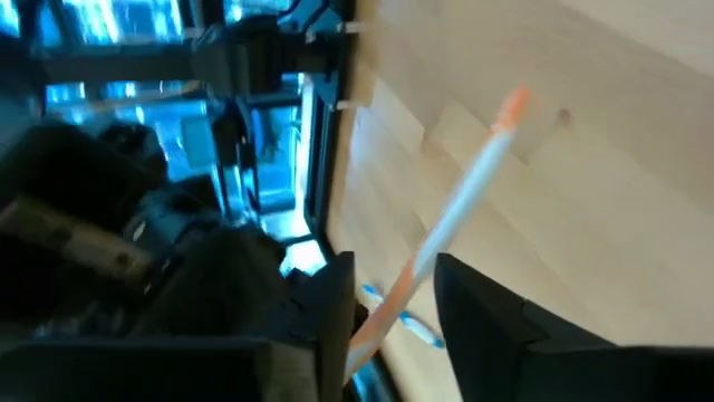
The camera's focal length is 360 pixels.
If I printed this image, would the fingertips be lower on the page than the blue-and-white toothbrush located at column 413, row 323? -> no
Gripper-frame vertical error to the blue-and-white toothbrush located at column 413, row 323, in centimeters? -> down 23.9 centimeters
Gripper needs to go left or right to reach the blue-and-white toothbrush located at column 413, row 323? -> right
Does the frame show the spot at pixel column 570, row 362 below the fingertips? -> yes
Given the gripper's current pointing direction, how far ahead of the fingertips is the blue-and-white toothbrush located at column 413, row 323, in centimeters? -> ~27.8 centimeters
